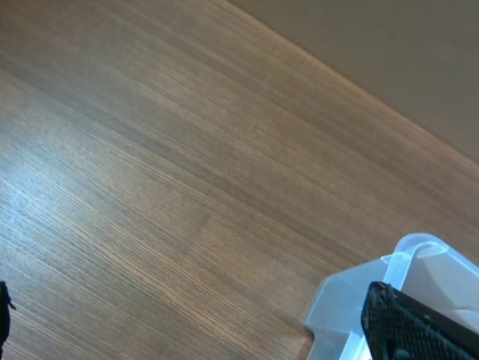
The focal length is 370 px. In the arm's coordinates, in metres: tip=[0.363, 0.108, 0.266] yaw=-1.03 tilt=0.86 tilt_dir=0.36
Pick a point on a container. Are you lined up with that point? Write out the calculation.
Container: at (427, 270)
Spot straight below the gripper: (127, 312)
Error right in the image ≈ 0.240 m
Error up in the image ≈ 0.033 m
Image right, in the arm's axes = (cos(yaw), sin(yaw)) = (cos(-1.03), sin(-1.03)) = (0.515, -0.857)
Image up, in the arm's axes = (-sin(yaw), cos(yaw)) = (0.857, 0.515)
Move = error right * image right + error up * image up = 0.240 * (0.515, -0.857) + 0.033 * (0.857, 0.515) = (0.152, -0.189) m
Target = tip + move = (0.363, 0.108) + (0.152, -0.189) = (0.515, -0.081) m
Length of the move = sqrt(0.152^2 + (-0.189)^2) = 0.243 m
Lined up (within 0.02 m)? 0.243 >= 0.02, so no
